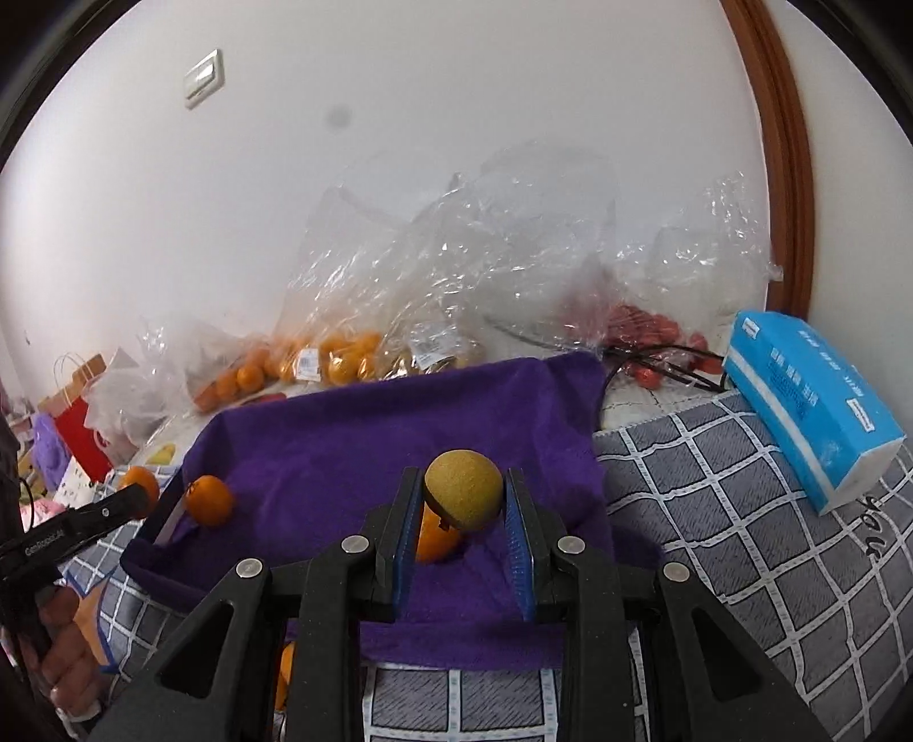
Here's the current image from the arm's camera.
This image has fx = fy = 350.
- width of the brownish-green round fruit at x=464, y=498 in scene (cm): 3
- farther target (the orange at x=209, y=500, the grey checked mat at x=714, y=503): orange
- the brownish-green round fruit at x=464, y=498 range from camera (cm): 11
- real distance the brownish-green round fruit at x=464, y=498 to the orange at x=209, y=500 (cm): 22
